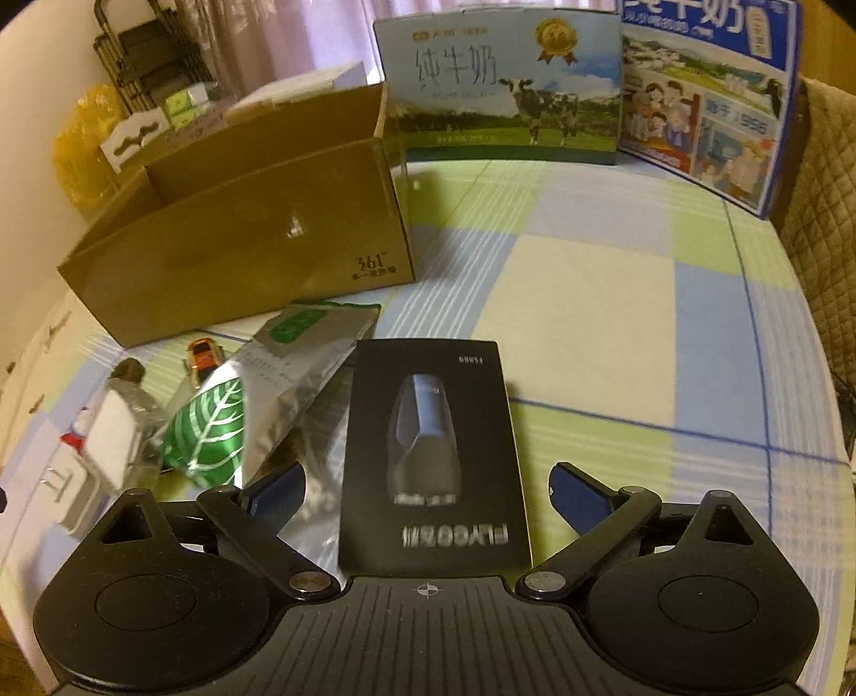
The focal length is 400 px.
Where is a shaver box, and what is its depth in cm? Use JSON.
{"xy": [432, 494], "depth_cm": 15.9}
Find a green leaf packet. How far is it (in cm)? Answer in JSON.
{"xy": [245, 409], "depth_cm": 19.7}
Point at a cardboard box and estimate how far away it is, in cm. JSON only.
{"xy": [277, 209], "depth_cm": 24.7}
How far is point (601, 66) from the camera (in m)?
0.303
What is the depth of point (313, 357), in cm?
23.9
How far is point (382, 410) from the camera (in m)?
0.187
